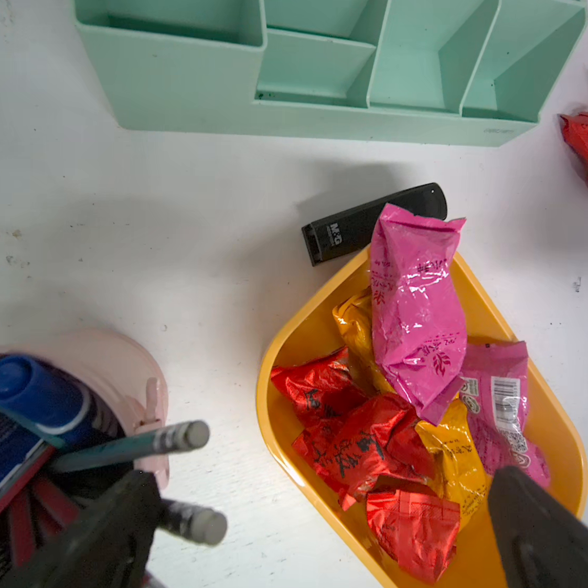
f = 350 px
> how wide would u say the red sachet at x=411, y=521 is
Something like 2 in.
